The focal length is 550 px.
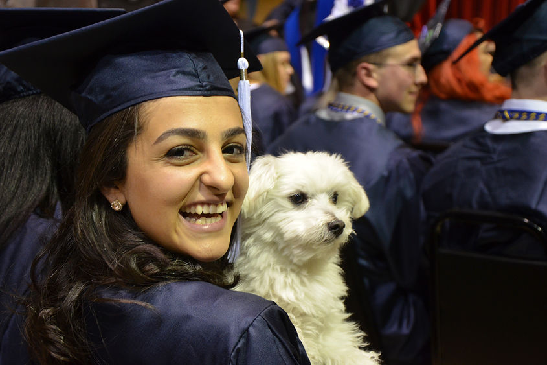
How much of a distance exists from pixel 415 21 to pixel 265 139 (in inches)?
93.0

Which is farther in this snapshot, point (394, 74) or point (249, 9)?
point (249, 9)

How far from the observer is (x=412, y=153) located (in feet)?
8.86

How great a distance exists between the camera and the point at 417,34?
5531 mm

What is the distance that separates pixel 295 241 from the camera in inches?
58.3

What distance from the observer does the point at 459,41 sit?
414 cm

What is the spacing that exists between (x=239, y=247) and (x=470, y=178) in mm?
1486

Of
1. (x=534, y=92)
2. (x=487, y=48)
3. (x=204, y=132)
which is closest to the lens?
(x=204, y=132)

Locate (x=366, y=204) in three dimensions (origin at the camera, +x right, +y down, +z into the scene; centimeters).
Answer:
(29, 7, 172)

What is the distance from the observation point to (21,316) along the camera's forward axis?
1359 millimetres

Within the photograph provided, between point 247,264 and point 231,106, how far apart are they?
47 centimetres

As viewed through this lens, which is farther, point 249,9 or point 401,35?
point 249,9

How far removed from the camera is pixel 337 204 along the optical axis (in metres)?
1.70

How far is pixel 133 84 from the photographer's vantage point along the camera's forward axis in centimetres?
116

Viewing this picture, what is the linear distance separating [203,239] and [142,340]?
0.79 feet

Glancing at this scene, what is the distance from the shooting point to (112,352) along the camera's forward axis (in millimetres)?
1126

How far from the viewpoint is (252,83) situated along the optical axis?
4496mm

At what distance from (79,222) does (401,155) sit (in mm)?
1779

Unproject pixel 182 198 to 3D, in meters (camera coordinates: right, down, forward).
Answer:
(-0.19, 0.03, 1.15)

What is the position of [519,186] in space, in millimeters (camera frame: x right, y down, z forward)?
(1026, 16, 2311)

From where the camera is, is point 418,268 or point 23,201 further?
point 418,268

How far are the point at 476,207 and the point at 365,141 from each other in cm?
58

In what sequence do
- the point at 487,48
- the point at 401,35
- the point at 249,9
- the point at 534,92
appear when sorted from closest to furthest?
the point at 534,92
the point at 401,35
the point at 487,48
the point at 249,9
